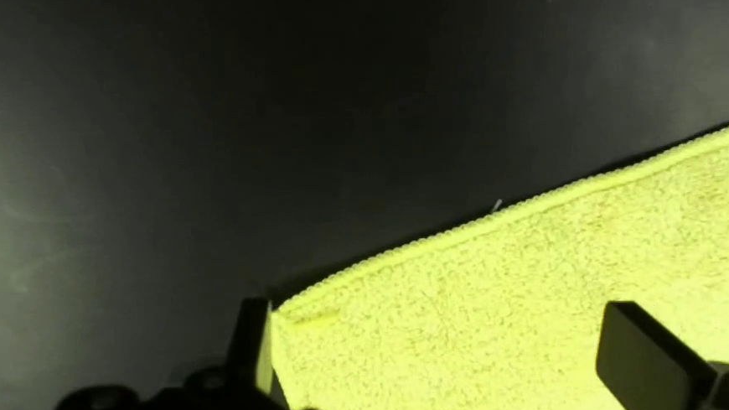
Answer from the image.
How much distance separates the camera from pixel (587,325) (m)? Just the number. 0.244
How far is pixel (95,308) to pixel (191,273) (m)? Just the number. 0.040
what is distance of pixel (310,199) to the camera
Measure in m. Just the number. 0.218
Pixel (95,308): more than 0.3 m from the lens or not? no
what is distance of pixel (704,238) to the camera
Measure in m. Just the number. 0.236
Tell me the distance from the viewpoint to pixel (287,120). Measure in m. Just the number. 0.208
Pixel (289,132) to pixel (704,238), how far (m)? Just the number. 0.157
